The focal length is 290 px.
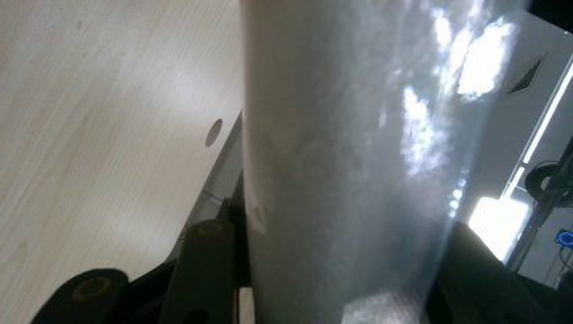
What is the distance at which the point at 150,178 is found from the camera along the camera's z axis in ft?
1.11

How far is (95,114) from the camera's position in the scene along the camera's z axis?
20.6 centimetres

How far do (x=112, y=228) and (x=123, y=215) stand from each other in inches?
0.67

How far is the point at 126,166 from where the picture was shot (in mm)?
276

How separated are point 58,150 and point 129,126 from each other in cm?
6.6

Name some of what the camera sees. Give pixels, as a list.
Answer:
- bag (365,169)

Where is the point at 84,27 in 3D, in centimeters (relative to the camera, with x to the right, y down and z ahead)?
(-11.5, -7.6, 16.6)

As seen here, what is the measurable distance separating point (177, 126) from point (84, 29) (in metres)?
0.18

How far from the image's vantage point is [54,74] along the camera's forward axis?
0.16 metres

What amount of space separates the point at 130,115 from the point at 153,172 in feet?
0.34

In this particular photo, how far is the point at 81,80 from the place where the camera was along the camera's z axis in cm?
18.0

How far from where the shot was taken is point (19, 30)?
0.444 feet

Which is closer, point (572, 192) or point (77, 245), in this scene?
point (77, 245)

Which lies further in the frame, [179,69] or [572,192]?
[572,192]

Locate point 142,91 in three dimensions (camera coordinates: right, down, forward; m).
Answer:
(-0.120, -0.059, 0.244)

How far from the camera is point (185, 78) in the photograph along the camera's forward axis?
11.96 inches

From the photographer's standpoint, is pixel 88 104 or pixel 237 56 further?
pixel 237 56

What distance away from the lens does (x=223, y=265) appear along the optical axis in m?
0.06
